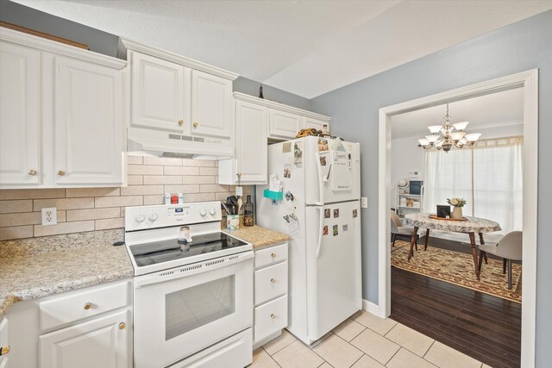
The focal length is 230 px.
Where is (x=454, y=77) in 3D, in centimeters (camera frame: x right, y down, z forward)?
(149, -88, 189)

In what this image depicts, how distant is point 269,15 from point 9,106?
1597mm

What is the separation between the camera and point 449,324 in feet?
7.34

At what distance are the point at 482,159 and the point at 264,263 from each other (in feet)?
17.7

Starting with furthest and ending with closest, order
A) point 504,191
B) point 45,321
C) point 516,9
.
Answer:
point 504,191 → point 516,9 → point 45,321

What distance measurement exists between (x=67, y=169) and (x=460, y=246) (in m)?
6.20

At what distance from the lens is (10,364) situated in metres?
1.01

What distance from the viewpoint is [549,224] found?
1484 mm

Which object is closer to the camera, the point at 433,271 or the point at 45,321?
the point at 45,321

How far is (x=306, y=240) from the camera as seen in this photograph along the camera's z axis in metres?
1.96

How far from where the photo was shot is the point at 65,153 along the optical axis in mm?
1353

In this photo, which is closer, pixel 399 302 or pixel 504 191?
pixel 399 302

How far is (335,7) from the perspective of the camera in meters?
1.46

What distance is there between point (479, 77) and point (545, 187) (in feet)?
2.98

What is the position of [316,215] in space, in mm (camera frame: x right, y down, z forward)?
(350, 265, 1932)

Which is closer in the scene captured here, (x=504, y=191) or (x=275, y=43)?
(x=275, y=43)

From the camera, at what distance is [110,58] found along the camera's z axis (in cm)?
145

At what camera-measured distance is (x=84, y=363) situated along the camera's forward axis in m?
1.16

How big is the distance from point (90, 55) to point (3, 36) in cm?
35

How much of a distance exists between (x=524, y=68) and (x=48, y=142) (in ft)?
10.1

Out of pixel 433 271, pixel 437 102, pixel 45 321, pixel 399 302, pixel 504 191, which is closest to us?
pixel 45 321

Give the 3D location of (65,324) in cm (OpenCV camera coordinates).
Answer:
(-104, 70, 112)

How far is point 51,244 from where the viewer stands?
1.52 m
